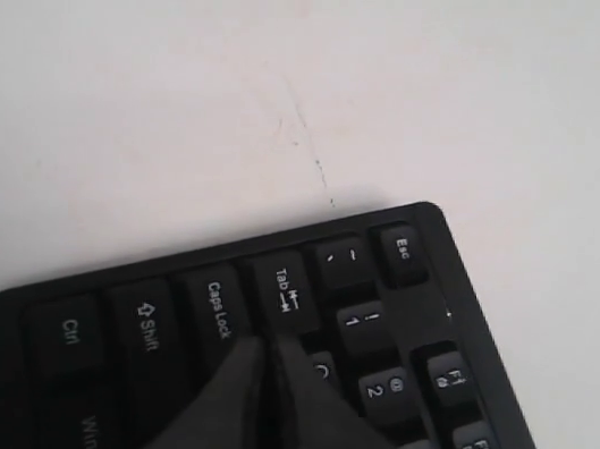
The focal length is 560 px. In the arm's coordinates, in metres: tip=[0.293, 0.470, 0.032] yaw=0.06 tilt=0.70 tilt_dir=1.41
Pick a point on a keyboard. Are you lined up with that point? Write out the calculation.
Keyboard: pixel (83, 363)
Spot straight below the gripper: (231, 414)
Gap right in the picture ~ -0.040 m
Gap up in the picture ~ 0.010 m
Picture right, in the arm's axes = (cos(yaw), sin(yaw)) = (cos(0.06), sin(0.06)) = (0.998, 0.060)
Picture up, in the arm's axes = (-sin(yaw), cos(yaw)) = (-0.060, 0.998)
Move = gap right * picture right + gap up * picture up = -0.040 * (0.998, 0.060) + 0.010 * (-0.060, 0.998) = (-0.041, 0.008) m
Goal = tip + move = (0.293, 0.470) + (-0.041, 0.008) = (0.252, 0.478) m
Length of the move = sqrt((-0.041)**2 + 0.008**2) = 0.042 m
Lined up (within 0.02 m)? 0.042 >= 0.02, so no
